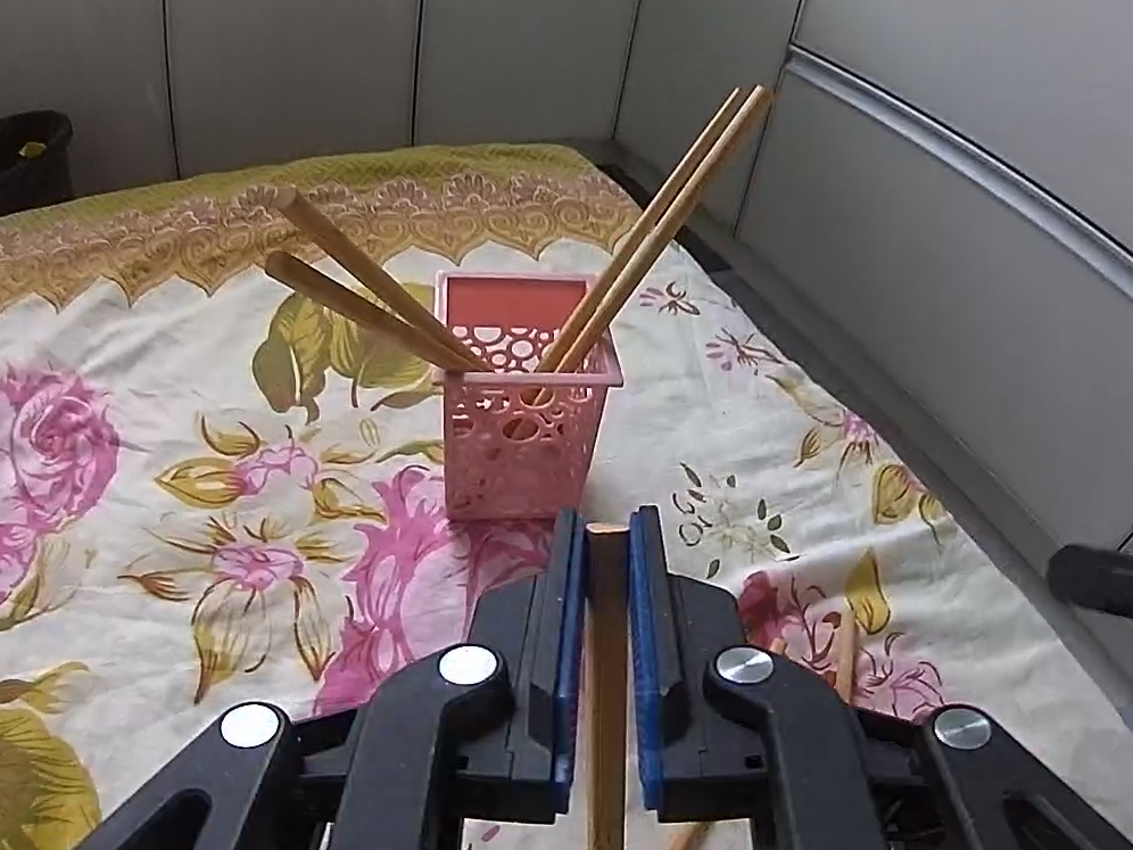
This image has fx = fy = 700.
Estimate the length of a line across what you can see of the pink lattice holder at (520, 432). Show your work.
Real size ≈ 11.9 cm
Edges: (527, 275), (536, 518)
Size in the image = √((536 − 527)² + (518 − 275)²) = 243 px
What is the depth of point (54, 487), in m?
0.28
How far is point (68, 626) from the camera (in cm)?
23.3
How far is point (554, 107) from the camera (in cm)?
122.1
